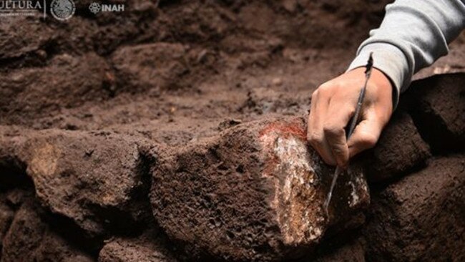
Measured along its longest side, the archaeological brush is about 17.3 cm.
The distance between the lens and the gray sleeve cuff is 97.0 cm.
